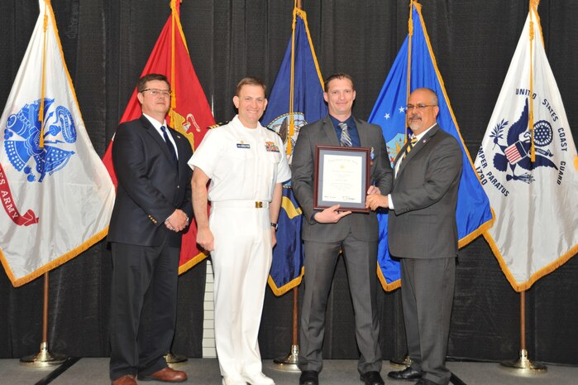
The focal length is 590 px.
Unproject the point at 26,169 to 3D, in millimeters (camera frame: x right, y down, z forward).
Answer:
(-1846, -163, 4129)

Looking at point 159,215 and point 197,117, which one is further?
point 197,117

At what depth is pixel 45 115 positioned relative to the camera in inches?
164

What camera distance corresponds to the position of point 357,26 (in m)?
4.67

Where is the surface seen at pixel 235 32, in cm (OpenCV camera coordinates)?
(-42, -126, 464)

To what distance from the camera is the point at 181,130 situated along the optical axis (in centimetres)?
428

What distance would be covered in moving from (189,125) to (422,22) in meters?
1.91

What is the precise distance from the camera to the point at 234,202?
11.7 feet

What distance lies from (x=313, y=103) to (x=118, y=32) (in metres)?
1.64

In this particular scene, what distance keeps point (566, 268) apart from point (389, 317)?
1.45 metres

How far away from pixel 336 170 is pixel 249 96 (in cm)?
70

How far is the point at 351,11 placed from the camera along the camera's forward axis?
4.67 metres

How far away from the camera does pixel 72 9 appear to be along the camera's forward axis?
4598 mm

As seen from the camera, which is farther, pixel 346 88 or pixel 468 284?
pixel 468 284

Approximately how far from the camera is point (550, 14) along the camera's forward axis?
4.66m

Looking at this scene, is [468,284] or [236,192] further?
[468,284]

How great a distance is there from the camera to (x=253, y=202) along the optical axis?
359cm

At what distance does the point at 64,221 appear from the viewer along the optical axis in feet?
13.8

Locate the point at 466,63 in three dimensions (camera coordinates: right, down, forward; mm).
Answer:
(1418, -1029, 4691)

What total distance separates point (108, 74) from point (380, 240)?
245cm

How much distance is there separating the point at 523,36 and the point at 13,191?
3.86 m
